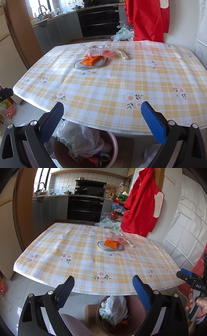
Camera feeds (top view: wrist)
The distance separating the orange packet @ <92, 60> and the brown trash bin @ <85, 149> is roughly 16 inches.
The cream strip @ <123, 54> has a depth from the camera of 19 inches.
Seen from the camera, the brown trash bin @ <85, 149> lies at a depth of 13 inches.
